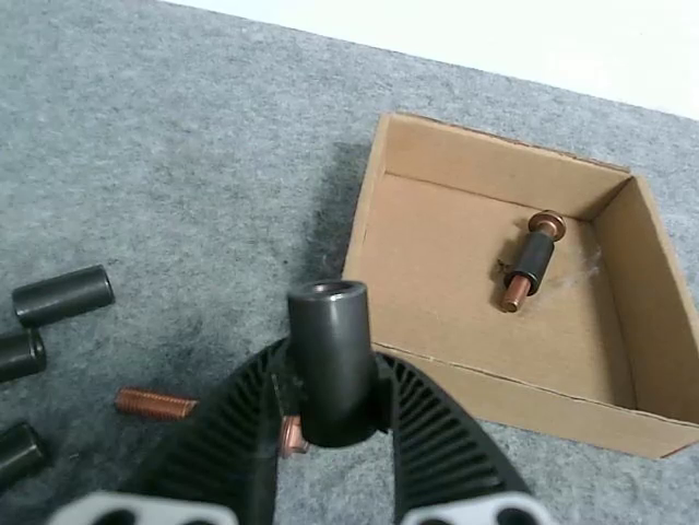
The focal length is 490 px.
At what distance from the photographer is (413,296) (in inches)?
9.64

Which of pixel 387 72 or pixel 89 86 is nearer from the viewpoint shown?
pixel 89 86

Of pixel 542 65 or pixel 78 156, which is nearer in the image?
pixel 78 156

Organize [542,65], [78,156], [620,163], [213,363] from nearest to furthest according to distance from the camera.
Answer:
[213,363]
[78,156]
[620,163]
[542,65]

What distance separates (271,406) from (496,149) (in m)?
0.22

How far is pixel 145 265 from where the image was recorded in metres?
0.23

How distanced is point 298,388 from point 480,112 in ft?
1.05

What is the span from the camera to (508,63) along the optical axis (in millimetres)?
420

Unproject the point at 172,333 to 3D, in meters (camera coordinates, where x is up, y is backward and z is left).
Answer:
(-0.030, -0.208, 0.080)

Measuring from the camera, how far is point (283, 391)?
4.36 inches

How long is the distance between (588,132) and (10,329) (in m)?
0.39

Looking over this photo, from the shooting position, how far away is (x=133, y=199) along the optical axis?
253mm

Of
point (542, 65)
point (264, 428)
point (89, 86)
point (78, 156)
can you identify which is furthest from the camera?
point (542, 65)

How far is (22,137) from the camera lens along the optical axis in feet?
0.88

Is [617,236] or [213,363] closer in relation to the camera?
[213,363]

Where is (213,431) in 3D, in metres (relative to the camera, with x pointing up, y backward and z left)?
(-0.031, -0.090, 0.027)

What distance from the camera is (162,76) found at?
331 millimetres

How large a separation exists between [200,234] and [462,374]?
0.14 meters

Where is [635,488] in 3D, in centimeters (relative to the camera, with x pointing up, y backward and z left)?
(-9.2, -20.1, -11.1)

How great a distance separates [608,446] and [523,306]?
7.5 centimetres

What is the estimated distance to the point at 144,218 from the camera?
0.25m

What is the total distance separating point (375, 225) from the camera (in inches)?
10.75

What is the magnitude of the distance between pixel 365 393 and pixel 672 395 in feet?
0.54
